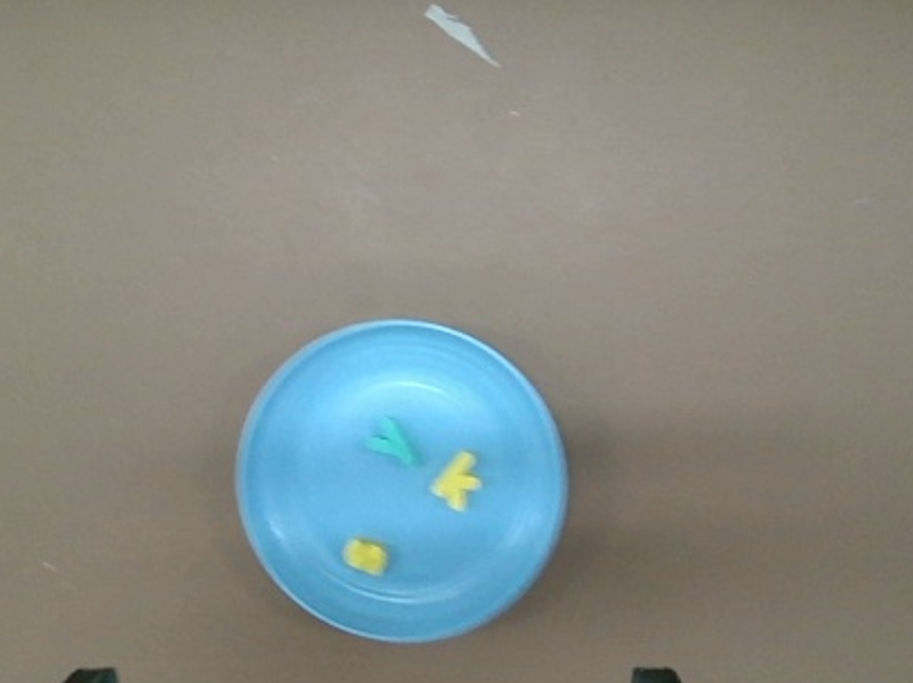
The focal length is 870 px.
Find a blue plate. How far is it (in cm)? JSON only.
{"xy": [378, 405], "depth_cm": 53.9}
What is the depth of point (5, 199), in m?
0.54
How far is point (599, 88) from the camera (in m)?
0.52
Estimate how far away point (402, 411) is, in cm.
53.9
